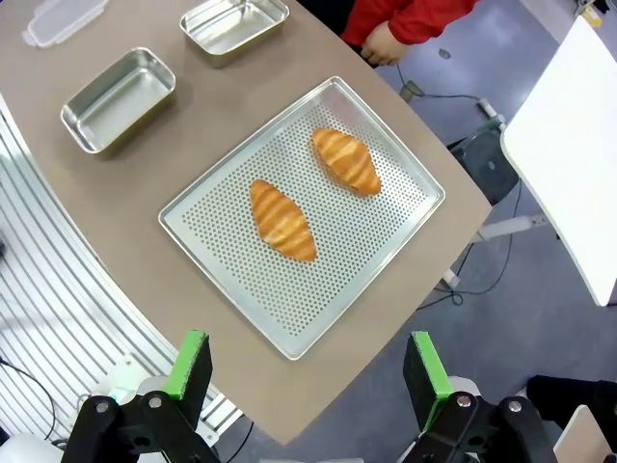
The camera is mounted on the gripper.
farther from camera: the surface at (467, 394) or the surface at (260, 196)?
Options: the surface at (260, 196) | the surface at (467, 394)
the surface at (260, 196)
farther from camera: the surface at (150, 184) or the surface at (603, 297)?
Options: the surface at (150, 184) | the surface at (603, 297)
the surface at (603, 297)
Give the depth of the surface at (310, 370) relative to the camera.
Options: 526 mm | 963 mm
526 mm
Less than 200 mm between the lens and the surface at (37, 422)?
Options: No | Yes
No
Find the depth of the surface at (235, 163).
Options: 320 mm | 545 mm
545 mm
